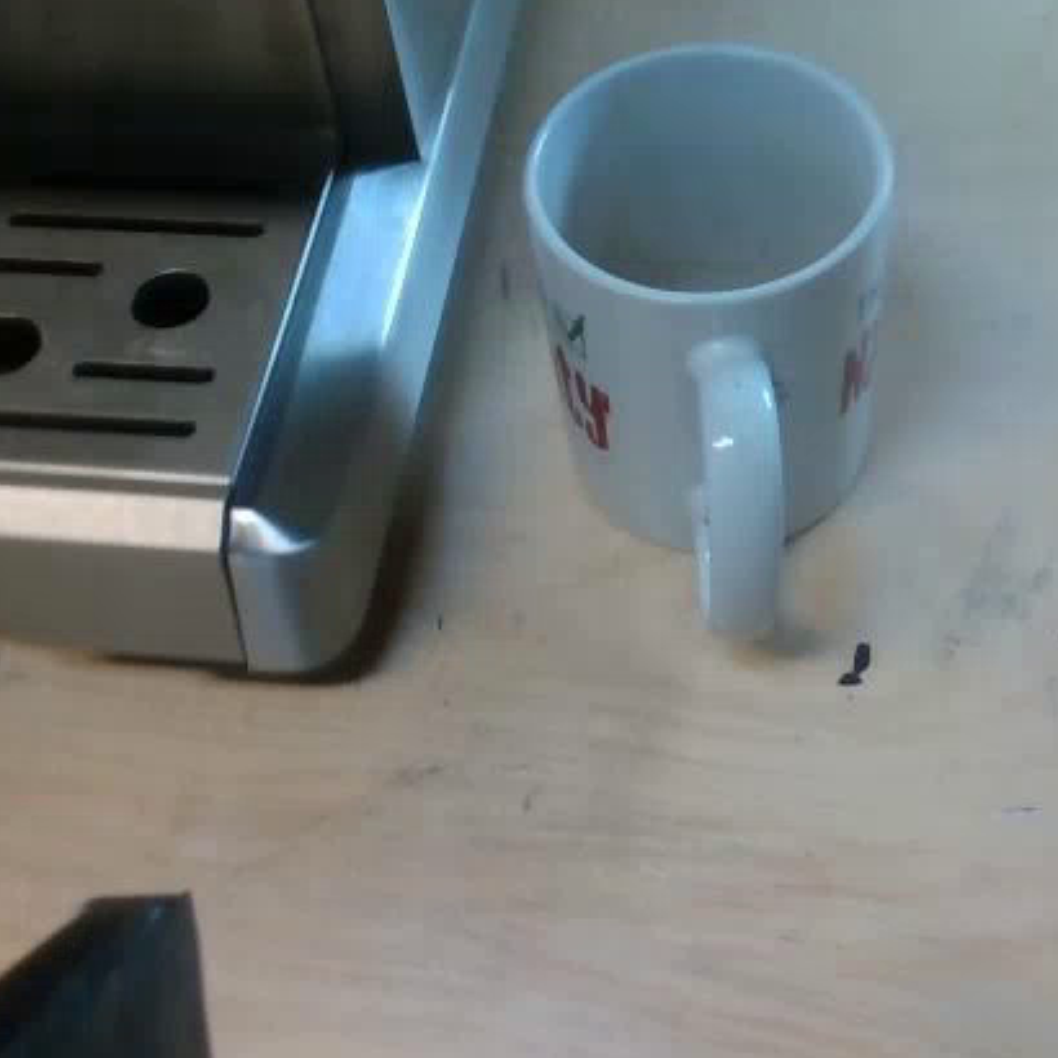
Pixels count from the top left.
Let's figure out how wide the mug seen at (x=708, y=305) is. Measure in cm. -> approx. 7.5 cm
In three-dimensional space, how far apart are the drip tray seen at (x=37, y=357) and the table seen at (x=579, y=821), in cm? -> approx. 16.9 cm
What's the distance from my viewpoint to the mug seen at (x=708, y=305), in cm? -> approx. 33.1 cm
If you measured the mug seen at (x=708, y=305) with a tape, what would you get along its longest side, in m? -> approx. 0.135 m
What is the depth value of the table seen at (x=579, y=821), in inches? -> approx. 14.5 in
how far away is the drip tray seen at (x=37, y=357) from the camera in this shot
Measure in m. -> approx. 0.377 m
